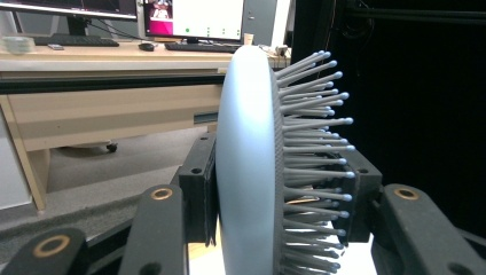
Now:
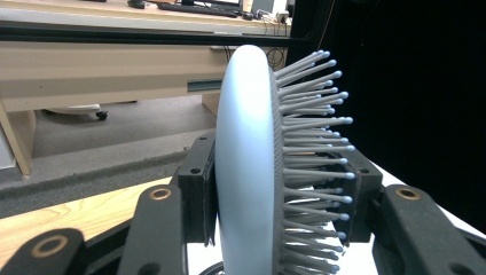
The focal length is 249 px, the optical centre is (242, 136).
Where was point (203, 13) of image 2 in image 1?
[207, 51]
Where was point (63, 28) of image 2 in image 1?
[83, 77]
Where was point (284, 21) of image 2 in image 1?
[284, 54]
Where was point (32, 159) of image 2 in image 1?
[47, 194]
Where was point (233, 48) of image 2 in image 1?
hidden
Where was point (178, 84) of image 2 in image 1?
[185, 117]
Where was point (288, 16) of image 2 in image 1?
[287, 48]
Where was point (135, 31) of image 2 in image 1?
[147, 76]
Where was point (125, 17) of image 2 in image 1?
[136, 60]
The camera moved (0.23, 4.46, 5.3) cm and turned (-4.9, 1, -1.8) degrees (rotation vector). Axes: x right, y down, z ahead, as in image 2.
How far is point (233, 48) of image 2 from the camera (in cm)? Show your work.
In image 1: hidden, so can't triangulate
Depth by eye: about 134.0 cm
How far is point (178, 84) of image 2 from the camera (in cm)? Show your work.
In image 1: (185, 117)
Lens distortion: small
Without the rotation = (185, 117) rotated by (4.9, -1, 1.8) degrees = (181, 93)
Parallax in y = 93 - 84 = 9 px, too small to triangulate
Depth by eye: about 134.2 cm
